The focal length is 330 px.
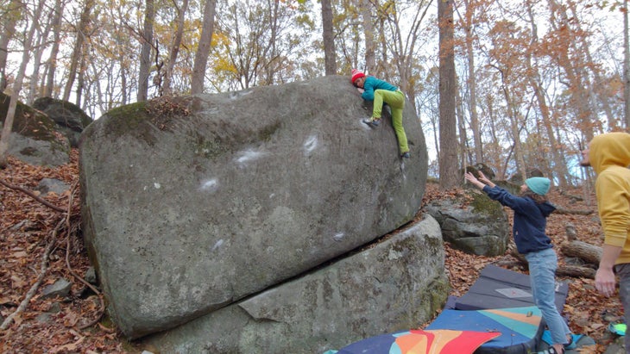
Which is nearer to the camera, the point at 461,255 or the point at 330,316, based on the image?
the point at 330,316

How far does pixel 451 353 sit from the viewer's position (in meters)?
3.43

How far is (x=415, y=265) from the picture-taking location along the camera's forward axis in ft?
17.3

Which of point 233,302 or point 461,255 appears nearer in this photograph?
point 233,302

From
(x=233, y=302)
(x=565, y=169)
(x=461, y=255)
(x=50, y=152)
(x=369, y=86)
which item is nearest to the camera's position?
(x=233, y=302)

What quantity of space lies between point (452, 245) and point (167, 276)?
5.92 meters

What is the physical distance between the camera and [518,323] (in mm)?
4121

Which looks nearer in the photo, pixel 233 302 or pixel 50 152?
pixel 233 302

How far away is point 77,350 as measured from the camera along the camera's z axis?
3656mm

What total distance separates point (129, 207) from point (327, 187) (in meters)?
2.57

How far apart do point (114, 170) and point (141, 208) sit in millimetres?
562

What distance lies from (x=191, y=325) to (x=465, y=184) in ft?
38.3

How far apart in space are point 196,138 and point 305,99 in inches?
68.4

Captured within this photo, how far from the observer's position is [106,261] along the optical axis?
3.73 m

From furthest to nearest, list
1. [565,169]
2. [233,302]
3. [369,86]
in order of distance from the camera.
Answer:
[565,169] > [369,86] > [233,302]

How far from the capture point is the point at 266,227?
4.45m

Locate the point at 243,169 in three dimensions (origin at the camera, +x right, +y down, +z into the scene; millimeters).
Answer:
(-964, -105, 4512)

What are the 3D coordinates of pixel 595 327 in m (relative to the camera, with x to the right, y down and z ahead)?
(3.56, 1.92, 4.23)

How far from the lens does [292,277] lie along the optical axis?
4570mm

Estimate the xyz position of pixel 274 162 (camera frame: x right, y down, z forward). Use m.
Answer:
(-0.58, -0.21, 4.68)

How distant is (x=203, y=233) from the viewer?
13.5 feet

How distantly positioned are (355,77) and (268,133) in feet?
6.28

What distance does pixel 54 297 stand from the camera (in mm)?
4312
